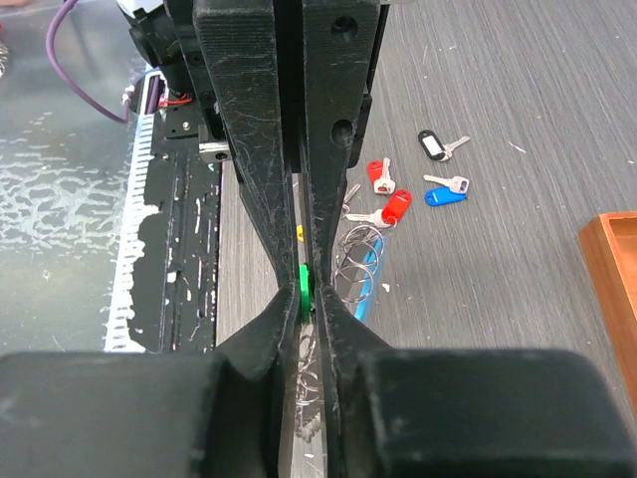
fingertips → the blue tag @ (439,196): 35.1 centimeters
